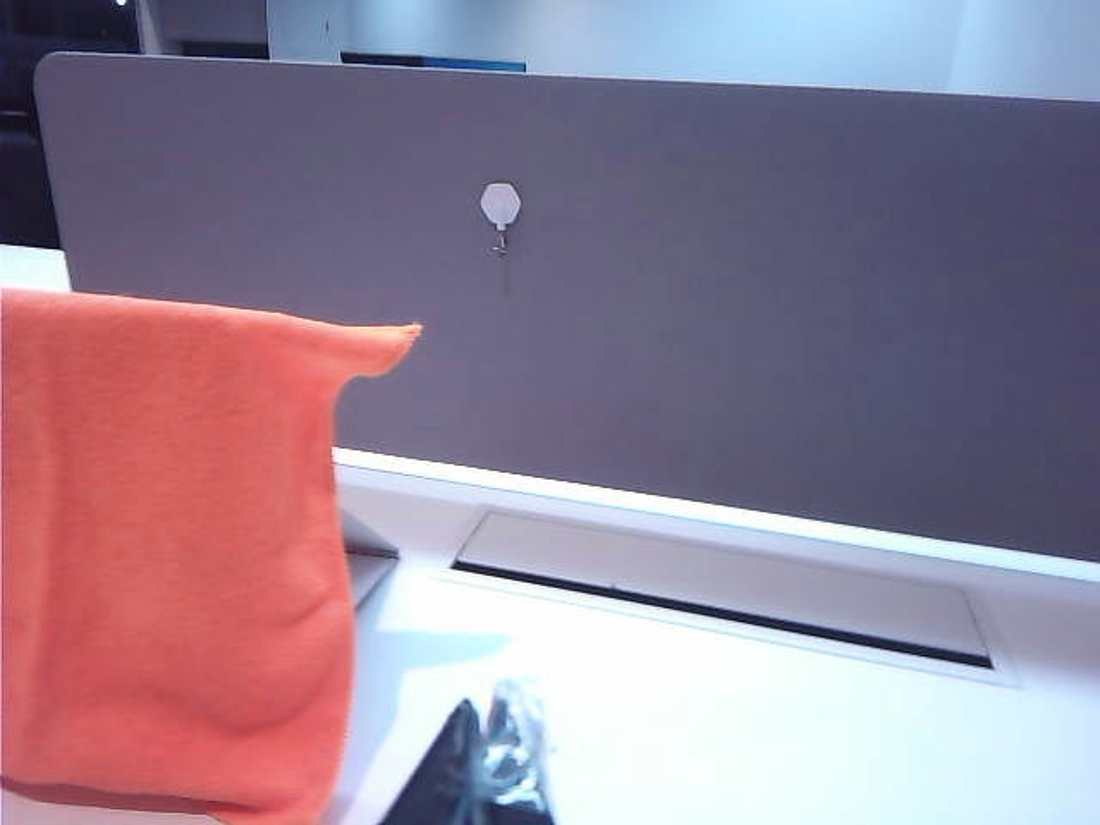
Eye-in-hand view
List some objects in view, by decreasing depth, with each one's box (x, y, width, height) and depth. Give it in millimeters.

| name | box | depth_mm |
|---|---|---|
| white adhesive hook | [481, 182, 40, 74] | 593 |
| gray desk divider panel | [36, 55, 1064, 505] | 558 |
| orange cloth | [0, 290, 419, 535] | 354 |

